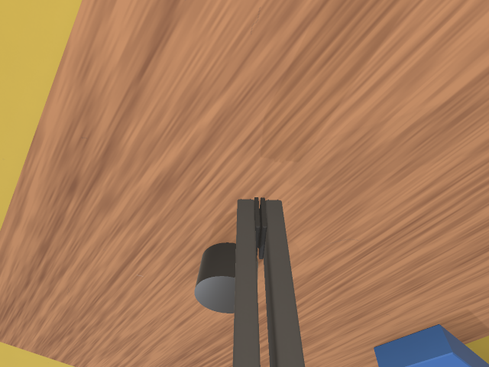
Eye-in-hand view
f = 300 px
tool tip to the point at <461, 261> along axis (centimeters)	1.2
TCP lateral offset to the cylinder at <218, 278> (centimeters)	2.1 to the left
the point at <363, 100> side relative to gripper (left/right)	right
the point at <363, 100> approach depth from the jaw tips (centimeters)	2.2
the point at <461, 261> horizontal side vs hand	right
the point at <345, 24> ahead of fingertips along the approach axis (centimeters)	2.5
